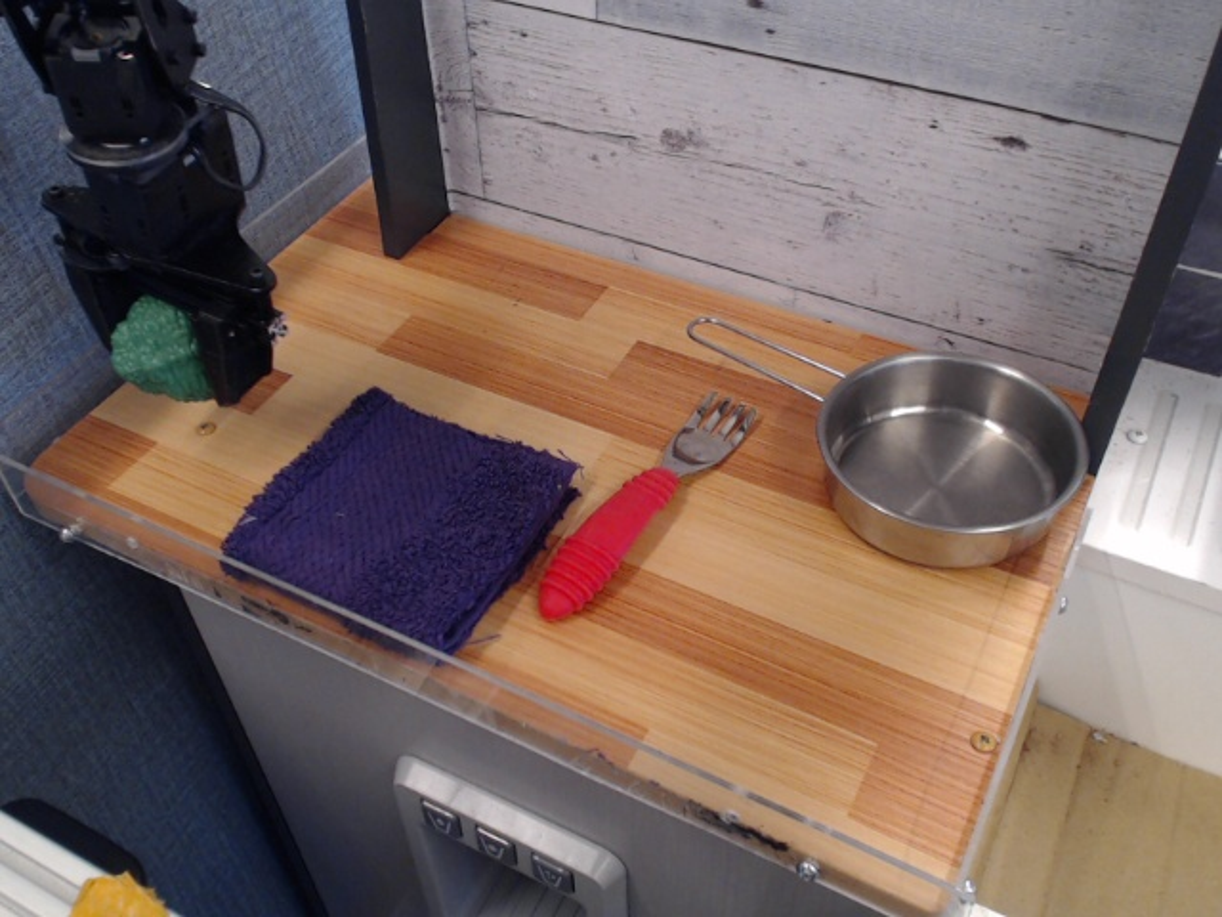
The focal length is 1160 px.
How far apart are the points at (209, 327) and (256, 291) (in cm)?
2.6
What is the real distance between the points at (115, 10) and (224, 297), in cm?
9.9
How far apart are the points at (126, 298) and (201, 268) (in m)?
0.065
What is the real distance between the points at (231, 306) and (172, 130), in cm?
6.4
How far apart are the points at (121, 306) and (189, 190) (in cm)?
7.4
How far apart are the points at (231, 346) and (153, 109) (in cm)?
8.7
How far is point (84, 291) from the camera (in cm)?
44.1
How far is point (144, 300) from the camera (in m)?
0.465
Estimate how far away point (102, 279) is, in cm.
43.7
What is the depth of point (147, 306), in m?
0.469
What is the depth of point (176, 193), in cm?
40.1
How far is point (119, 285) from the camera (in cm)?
44.9
